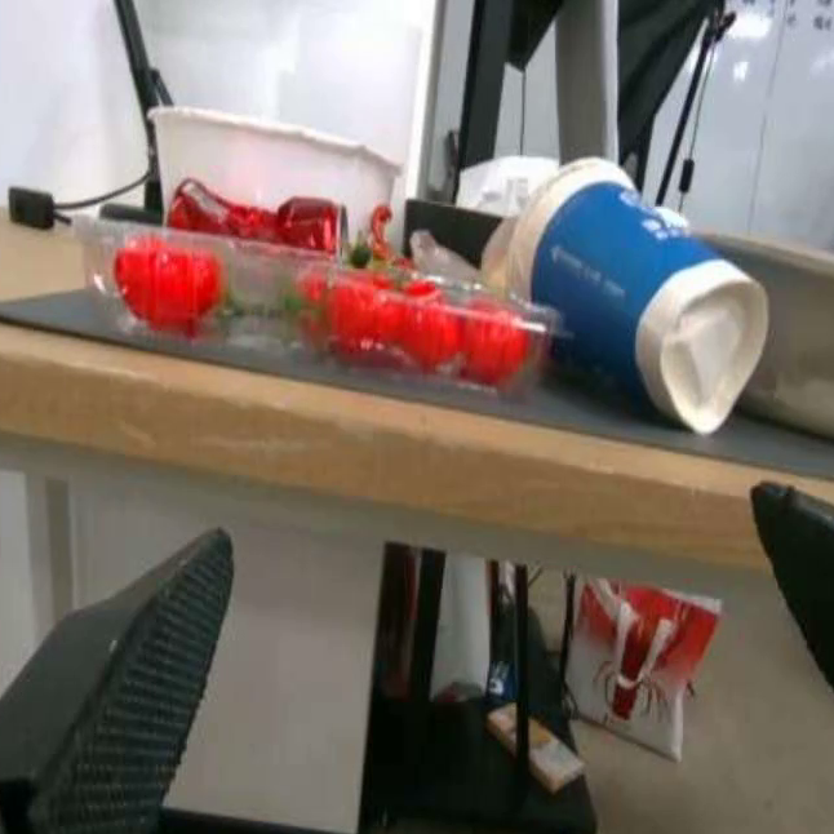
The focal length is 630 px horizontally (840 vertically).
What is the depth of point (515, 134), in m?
2.438
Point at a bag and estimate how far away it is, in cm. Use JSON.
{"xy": [639, 643], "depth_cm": 137.3}
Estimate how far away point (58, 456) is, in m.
0.211
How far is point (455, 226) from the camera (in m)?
0.688
